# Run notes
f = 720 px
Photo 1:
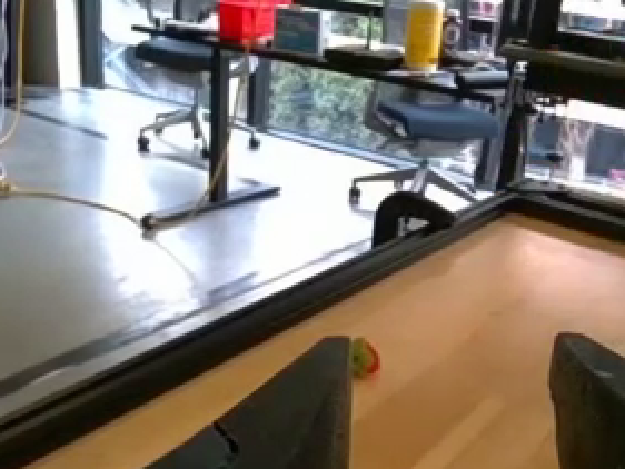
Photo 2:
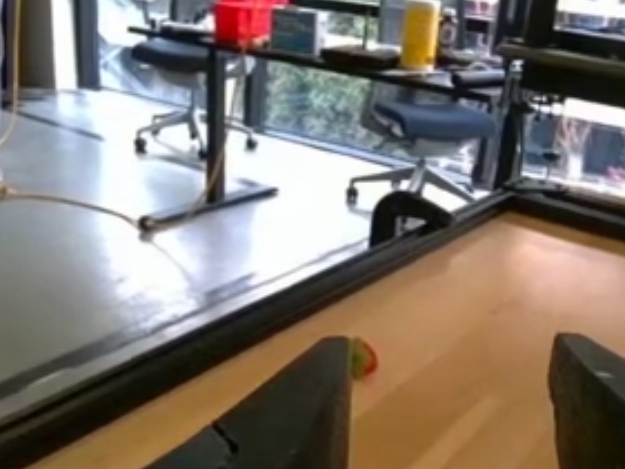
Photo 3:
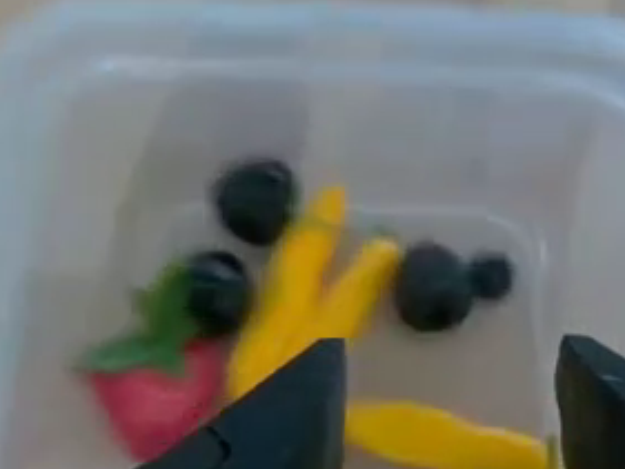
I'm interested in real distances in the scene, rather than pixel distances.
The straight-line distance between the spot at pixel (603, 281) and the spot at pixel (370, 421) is eight centimetres.
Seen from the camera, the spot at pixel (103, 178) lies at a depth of twenty-one centimetres.
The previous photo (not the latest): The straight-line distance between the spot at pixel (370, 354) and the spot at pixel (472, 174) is two hundred ninety-six centimetres.
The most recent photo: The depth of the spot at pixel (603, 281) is nineteen centimetres.
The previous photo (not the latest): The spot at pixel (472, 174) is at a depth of three hundred thirty centimetres.
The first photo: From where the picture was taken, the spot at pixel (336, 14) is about three hundred fifty-one centimetres away.
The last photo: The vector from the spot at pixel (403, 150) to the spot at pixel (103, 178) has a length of eight centimetres.
